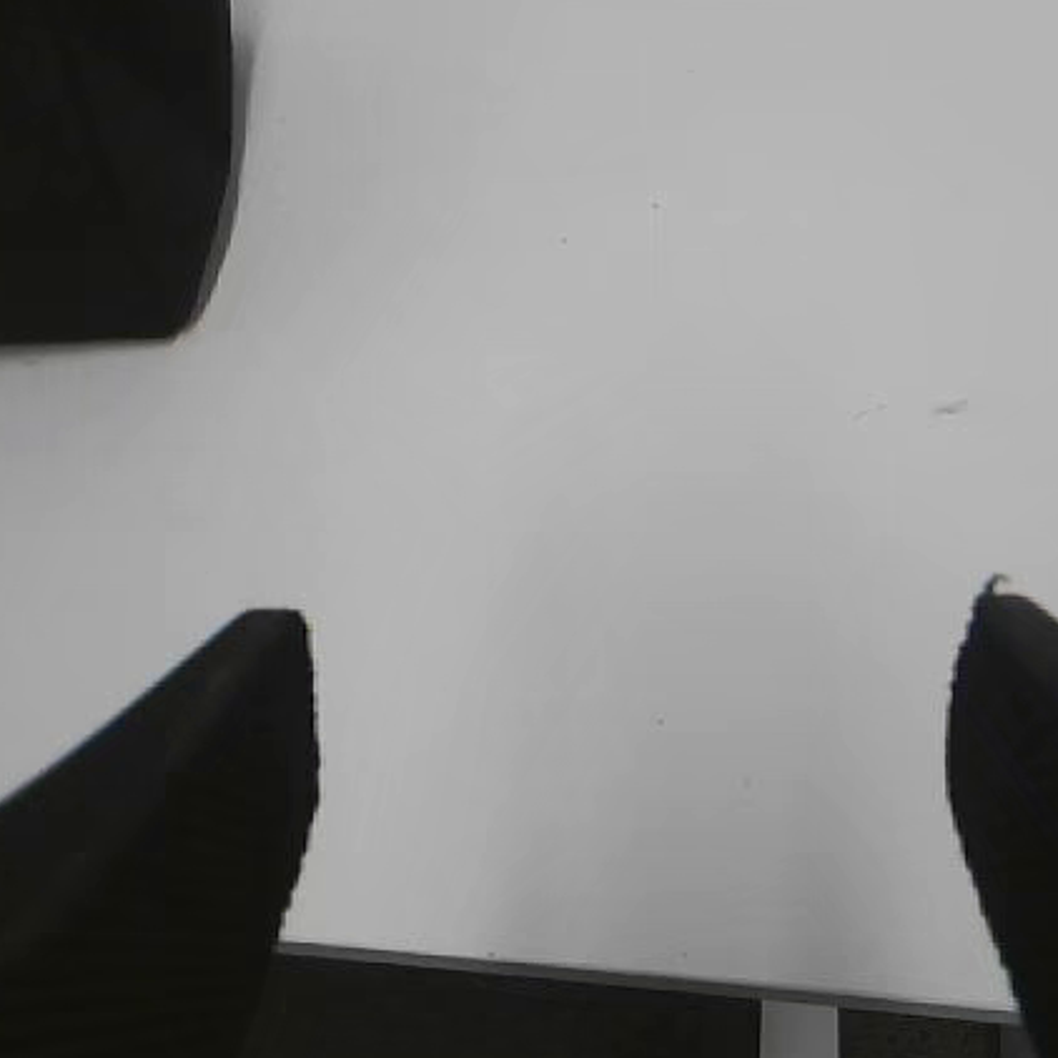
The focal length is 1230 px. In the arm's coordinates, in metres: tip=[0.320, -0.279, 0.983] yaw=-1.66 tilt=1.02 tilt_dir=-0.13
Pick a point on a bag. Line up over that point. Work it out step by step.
Bag: pixel (21, 119)
Spot straight below the gripper: (580, 1032)
Offset right in the picture ≈ -0.148 m
Offset up in the picture ≈ 0.204 m
Picture right, in the arm's axes = (cos(yaw), sin(yaw)) = (cos(-1.66), sin(-1.66)) = (-0.089, -0.996)
Picture up, in the arm's axes = (-sin(yaw), cos(yaw)) = (0.996, -0.089)
Move = offset right × picture right + offset up × picture up = -0.148 × (-0.089, -0.996) + 0.204 × (0.996, -0.089) = (0.216, 0.129) m
Target = tip + move = (0.320, -0.279) + (0.216, 0.129) = (0.536, -0.150) m
Length of the move = √(0.216² + 0.129²) = 0.252 m
Lined up before the move (within 0.02 m)? 0.252 ≥ 0.02, so no
